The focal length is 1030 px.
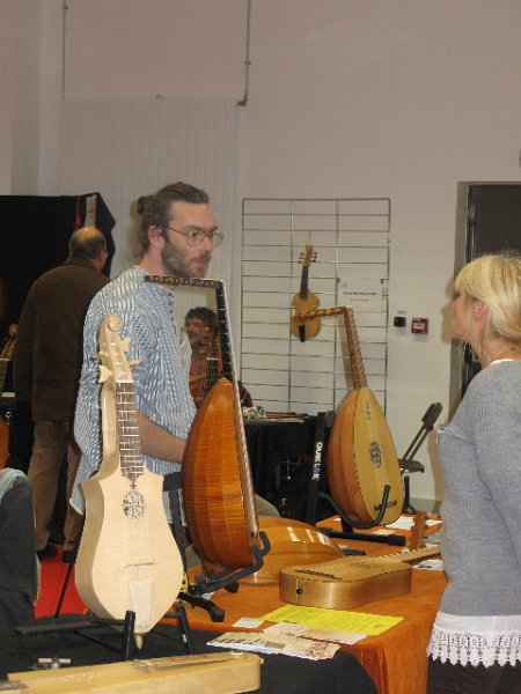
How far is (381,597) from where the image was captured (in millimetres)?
2520

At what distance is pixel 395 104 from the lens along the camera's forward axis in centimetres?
685

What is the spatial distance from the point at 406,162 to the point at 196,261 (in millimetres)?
4568

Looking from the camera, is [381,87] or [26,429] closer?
[26,429]

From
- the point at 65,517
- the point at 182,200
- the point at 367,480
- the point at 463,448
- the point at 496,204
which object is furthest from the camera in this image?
the point at 496,204

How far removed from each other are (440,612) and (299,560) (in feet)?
2.28

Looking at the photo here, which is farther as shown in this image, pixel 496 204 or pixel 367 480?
pixel 496 204

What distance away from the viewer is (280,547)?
8.85ft

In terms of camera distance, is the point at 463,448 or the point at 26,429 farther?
the point at 26,429

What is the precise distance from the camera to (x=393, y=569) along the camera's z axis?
2551 mm

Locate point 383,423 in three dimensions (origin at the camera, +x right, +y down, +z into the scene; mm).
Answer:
(417, 260, 3484)

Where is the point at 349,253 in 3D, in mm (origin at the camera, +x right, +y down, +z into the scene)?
(599, -631, 6969)

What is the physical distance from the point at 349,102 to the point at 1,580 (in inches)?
208

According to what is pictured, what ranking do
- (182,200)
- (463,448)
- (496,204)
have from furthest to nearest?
(496,204) > (182,200) > (463,448)

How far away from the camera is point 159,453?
2246 mm

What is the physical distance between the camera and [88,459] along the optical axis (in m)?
2.28

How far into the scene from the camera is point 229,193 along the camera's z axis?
7133mm

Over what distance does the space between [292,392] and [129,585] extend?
536 cm

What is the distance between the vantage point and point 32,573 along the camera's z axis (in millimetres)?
2377

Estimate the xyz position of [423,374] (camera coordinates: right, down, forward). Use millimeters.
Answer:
(1082, 181, 6848)

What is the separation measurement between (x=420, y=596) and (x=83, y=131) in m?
5.71

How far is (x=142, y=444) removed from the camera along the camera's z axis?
7.27ft

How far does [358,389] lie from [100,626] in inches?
69.4
